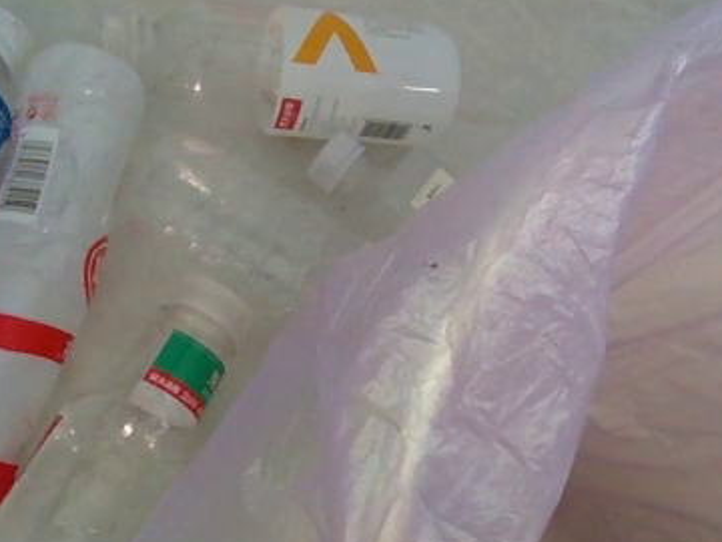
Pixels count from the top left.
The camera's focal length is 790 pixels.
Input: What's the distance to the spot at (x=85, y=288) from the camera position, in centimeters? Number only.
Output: 34.4
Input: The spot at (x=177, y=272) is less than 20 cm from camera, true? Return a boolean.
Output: False
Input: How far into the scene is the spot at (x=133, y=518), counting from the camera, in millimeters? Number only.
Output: 348
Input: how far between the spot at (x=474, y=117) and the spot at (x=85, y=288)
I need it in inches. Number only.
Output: 10.8
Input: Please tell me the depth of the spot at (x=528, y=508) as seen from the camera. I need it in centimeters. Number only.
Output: 7.3
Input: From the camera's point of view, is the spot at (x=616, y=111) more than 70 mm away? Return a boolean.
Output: True
